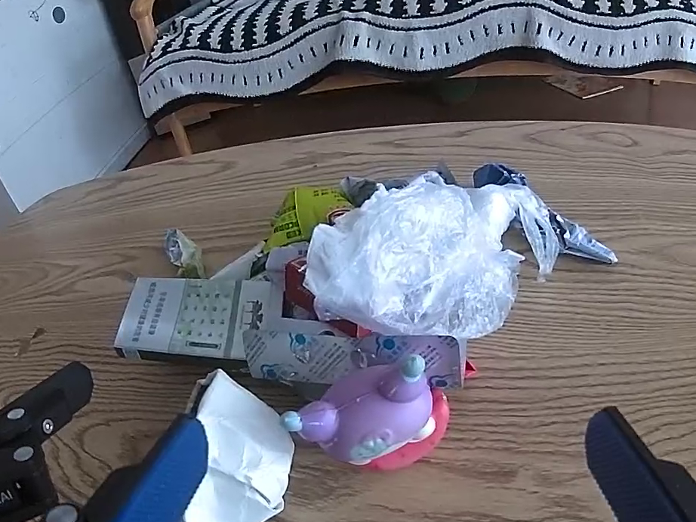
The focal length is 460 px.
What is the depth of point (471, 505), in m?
0.206
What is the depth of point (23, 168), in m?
1.041
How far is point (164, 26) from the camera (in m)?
1.066
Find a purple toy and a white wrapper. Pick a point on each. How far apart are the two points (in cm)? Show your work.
Purple toy: at (377, 422), depth: about 18.0 cm
White wrapper: at (237, 467), depth: about 18.5 cm
Gap across the image: about 6.7 cm
Depth gap = 18.5 - 18.0 = 0.5 cm
Distance = sqrt(gap across the image^2 + depth gap^2) = sqrt(6.7^2 + 0.5^2) = 6.7 cm
